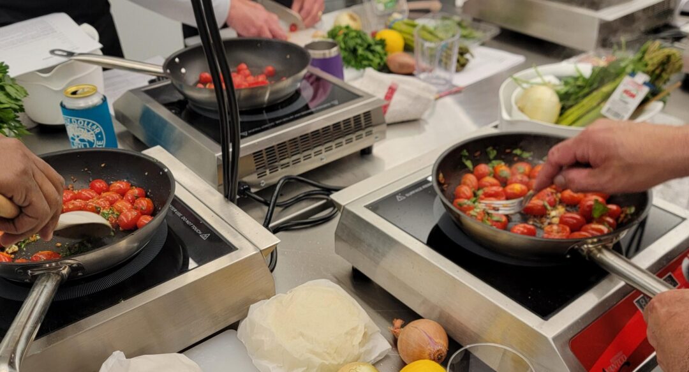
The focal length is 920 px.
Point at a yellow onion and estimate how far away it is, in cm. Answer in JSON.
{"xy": [420, 340], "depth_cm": 121.5}
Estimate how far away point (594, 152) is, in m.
1.276
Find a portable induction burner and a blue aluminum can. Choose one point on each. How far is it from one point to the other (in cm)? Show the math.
Portable induction burner: pixel (263, 129), depth ≈ 154.1 cm
Blue aluminum can: pixel (87, 118), depth ≈ 152.1 cm
Difference across the image ≈ 28.9 cm
Depth difference = 154.1 − 152.1 = 2.0 cm
Straight-line distance = √(difference across the image² + depth difference²) = √(28.9² + 2.0²) = 29.0 cm
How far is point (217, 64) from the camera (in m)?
1.229
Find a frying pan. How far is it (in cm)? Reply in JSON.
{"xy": [236, 54], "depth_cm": 174.4}
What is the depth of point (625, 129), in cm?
126.6
